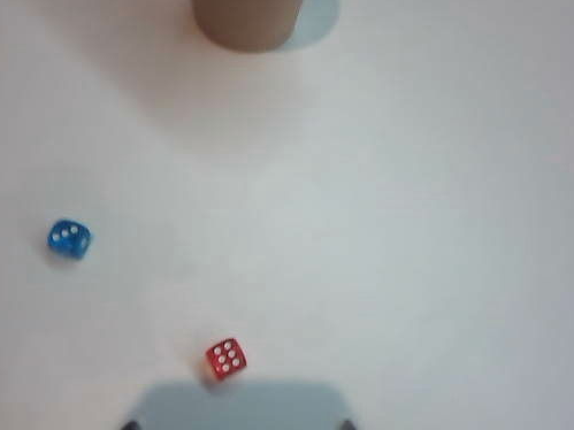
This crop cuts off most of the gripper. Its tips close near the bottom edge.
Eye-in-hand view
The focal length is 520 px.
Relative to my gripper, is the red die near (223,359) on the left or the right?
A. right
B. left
B
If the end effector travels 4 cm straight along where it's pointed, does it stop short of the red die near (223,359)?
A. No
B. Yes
B
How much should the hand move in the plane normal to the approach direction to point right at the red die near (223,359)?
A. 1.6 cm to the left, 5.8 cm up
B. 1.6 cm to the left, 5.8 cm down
B
